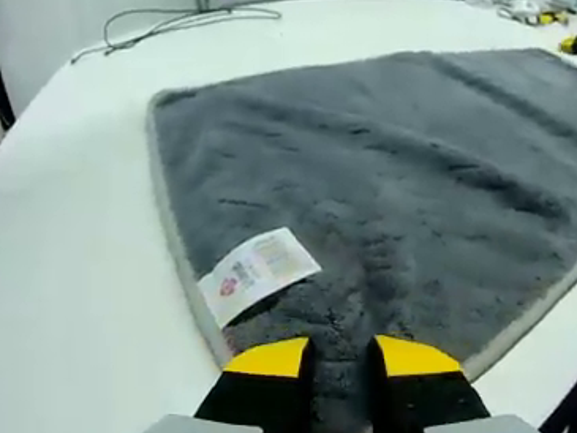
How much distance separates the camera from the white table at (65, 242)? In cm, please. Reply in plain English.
The white table at (65, 242) sits about 18.2 cm away.

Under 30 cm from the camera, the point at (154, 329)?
yes

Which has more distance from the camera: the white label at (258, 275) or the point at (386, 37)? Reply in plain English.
My answer is the point at (386, 37).

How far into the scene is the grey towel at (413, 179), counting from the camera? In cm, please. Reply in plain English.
Close to 19.2 cm.

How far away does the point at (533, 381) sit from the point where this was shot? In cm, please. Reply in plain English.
Somewhere near 9.7 cm.

